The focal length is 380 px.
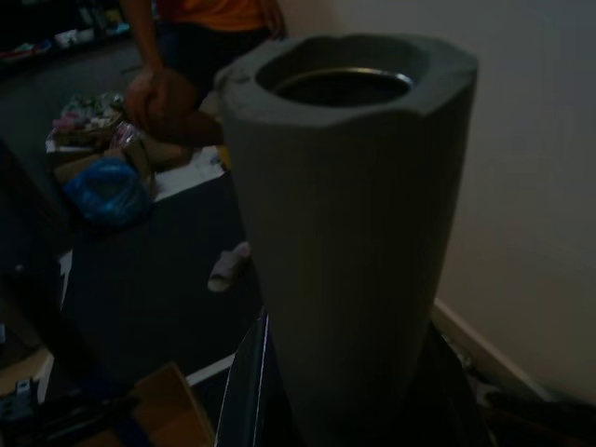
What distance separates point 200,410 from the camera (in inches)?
31.34

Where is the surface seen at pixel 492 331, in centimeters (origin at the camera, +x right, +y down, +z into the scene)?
(42.1, 24.2, 82.0)

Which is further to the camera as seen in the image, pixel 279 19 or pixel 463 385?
pixel 279 19

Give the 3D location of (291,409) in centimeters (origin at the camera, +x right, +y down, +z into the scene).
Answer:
(-0.1, 3.4, 6.8)

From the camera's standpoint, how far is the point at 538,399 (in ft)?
2.47

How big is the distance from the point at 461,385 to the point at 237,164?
0.06 m

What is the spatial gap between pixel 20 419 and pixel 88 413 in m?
0.05

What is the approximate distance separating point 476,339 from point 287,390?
3.033 feet

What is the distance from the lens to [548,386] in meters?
0.73

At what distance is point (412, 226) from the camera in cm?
5.5

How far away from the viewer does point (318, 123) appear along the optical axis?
47 millimetres

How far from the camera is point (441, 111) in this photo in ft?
0.15

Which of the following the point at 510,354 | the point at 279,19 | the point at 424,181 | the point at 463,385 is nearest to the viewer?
the point at 424,181

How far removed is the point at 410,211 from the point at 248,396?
0.04 m

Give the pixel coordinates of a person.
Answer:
(200, 37)

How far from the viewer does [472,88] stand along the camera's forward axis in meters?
0.05

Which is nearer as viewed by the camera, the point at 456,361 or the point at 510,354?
the point at 456,361

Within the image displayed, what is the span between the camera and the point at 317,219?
0.05 metres
